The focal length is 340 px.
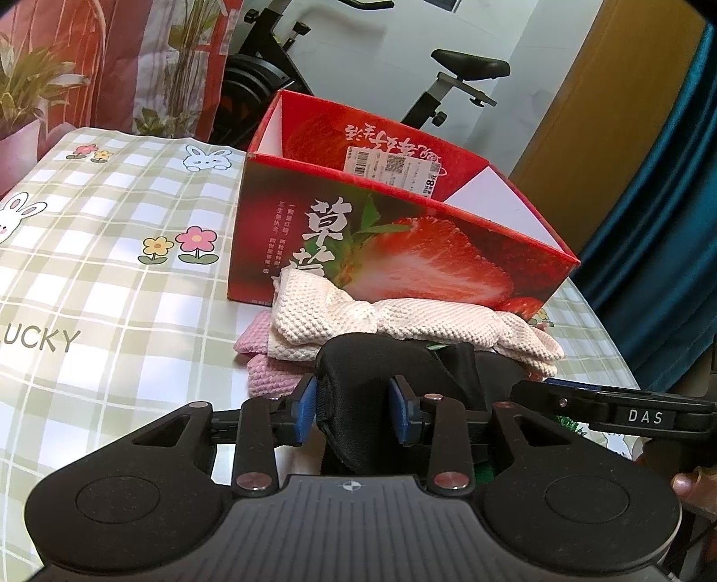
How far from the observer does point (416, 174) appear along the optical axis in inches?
16.86

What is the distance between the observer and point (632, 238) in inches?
27.04

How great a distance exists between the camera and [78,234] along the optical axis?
0.242 metres

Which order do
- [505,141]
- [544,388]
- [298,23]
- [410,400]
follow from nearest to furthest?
[410,400], [544,388], [298,23], [505,141]

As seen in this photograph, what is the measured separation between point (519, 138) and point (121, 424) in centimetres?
111.6

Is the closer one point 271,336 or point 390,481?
point 390,481

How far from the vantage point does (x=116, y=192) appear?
0.990 ft

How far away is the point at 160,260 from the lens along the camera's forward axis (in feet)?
0.866

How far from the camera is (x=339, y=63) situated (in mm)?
1051

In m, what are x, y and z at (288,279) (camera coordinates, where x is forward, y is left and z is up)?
(0.218, 0.043, 0.016)

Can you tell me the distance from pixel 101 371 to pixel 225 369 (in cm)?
9.3

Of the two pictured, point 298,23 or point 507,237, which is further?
point 298,23

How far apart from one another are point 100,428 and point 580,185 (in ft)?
3.264

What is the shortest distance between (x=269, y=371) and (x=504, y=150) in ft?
3.437

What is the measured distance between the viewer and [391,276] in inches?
10.27

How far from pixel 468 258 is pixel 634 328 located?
714 mm

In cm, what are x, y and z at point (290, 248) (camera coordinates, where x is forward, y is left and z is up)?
(23.2, 4.4, 3.9)

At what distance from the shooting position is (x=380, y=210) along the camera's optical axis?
8.56 inches

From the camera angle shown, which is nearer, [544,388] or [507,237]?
[544,388]

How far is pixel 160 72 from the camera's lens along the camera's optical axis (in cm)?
51.9

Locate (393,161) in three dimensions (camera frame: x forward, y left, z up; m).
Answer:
(0.412, -0.052, 0.187)

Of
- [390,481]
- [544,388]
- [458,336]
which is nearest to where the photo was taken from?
[390,481]

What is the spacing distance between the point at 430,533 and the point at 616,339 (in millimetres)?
923
